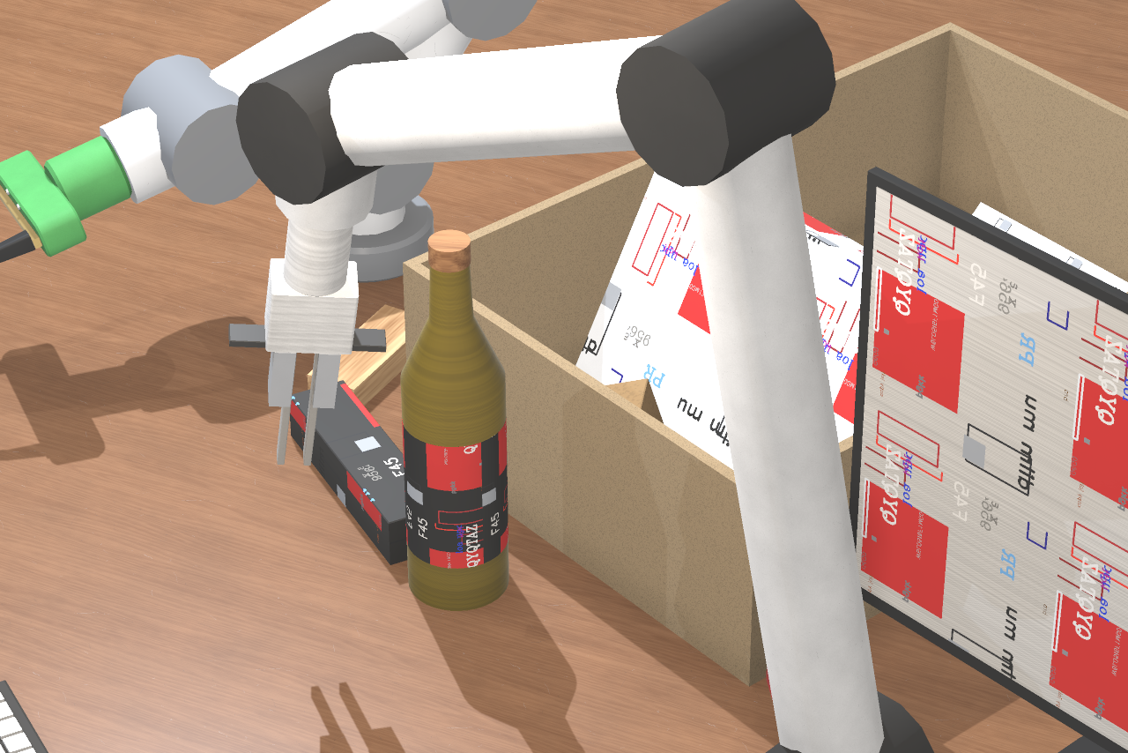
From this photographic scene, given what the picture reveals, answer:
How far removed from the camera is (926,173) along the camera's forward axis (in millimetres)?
2934

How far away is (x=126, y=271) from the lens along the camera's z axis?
9.413 feet

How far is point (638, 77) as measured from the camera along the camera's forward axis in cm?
188.8

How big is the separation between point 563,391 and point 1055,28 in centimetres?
97.5

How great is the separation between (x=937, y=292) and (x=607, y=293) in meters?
0.53

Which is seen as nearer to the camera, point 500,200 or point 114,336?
point 114,336

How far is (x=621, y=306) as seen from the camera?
8.670 ft

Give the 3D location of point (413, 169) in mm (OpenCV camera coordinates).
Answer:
(-127, -175, 2818)

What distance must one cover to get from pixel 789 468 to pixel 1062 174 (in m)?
0.93

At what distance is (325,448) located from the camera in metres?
2.59

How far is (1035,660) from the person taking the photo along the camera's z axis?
88.32 inches

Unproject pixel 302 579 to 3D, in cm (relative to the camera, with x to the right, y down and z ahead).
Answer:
(-19.7, 15.3, 250.9)

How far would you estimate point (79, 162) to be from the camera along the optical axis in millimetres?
2663

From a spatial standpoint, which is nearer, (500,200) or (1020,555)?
(1020,555)

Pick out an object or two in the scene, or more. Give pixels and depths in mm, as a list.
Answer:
- box (358, 466): 2559 mm

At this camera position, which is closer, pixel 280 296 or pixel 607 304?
pixel 280 296

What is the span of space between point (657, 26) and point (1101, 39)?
428 millimetres

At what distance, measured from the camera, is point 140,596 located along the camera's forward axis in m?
2.49
